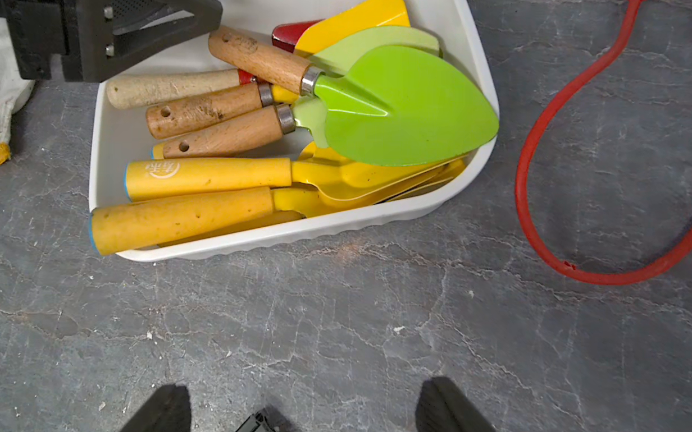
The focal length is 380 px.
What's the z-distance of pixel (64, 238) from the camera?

It's about 29.6 centimeters away.

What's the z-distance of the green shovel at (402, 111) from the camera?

It's about 22.1 centimeters away.

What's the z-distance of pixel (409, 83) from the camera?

It's about 22.1 centimeters away.

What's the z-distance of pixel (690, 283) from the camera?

It's about 22.9 centimeters away.

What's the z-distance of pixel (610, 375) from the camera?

It's about 22.3 centimeters away.

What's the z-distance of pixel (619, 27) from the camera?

It's about 27.0 centimeters away.

